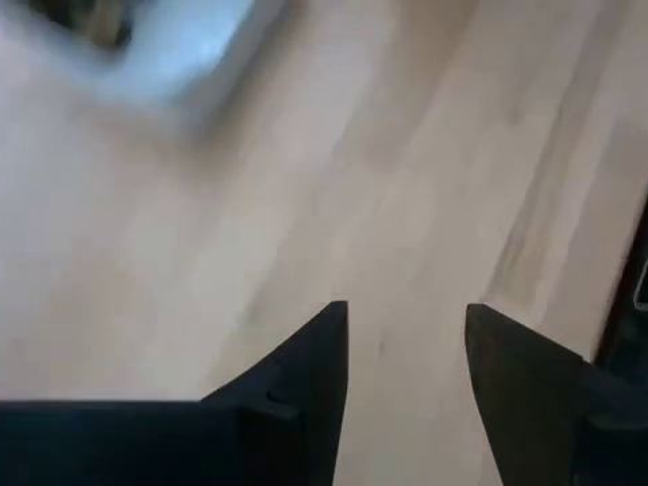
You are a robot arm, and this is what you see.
Query: I'd like to know the distance between the point at (631, 361) and the point at (16, 388). Measure in millimeters.
Result: 400 millimetres
Query: I'd like to know the distance between the point at (272, 281) and the point at (604, 343). Measure in millimeters.
Result: 247 millimetres
Query: I'd like to know the distance between the point at (581, 157) and the point at (525, 294). Measure in millimeters.
Result: 121 millimetres
Query: By what amount is the point at (604, 343) deeper than the point at (479, 359) (millimeters)?
Result: 215 millimetres
Query: between the point at (16, 388) and the point at (581, 157) which is further from camera
Result: the point at (581, 157)
